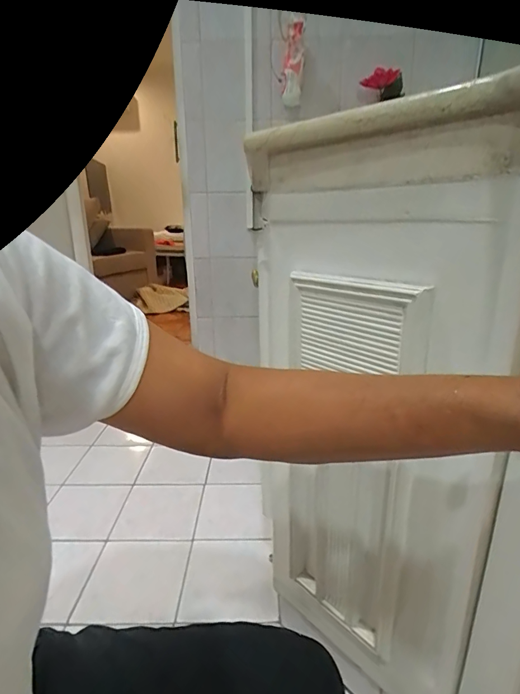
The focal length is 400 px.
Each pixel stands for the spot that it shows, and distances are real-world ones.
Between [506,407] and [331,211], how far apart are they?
0.31 m

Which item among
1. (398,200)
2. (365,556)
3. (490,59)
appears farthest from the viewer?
(490,59)

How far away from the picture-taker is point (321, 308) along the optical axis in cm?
46.2

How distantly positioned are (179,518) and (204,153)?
1.09m

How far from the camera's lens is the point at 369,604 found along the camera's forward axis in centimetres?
51.9

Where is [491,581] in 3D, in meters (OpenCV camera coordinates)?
(0.227, 0.229, 0.392)

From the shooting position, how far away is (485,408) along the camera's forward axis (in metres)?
0.19

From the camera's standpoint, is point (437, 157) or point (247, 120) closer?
point (437, 157)

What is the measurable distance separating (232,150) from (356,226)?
3.300ft

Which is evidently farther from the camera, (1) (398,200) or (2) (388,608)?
(2) (388,608)

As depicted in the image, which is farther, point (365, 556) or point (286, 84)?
point (286, 84)

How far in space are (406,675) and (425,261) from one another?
518 millimetres

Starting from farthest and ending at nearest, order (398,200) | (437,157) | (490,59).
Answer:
(490,59)
(398,200)
(437,157)

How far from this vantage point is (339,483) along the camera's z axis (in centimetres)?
50.6

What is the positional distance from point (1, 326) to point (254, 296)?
3.958 ft

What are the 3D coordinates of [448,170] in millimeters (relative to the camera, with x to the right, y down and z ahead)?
(155, -145, 328)

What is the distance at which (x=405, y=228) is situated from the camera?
0.37 metres

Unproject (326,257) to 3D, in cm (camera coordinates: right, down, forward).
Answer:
(7.5, -10.0, 44.8)

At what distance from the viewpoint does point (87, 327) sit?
25.1 cm

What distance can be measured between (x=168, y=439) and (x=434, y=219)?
0.956 feet

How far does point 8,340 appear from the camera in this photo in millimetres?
218

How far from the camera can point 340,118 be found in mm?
380

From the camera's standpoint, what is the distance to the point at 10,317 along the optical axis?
0.22 m
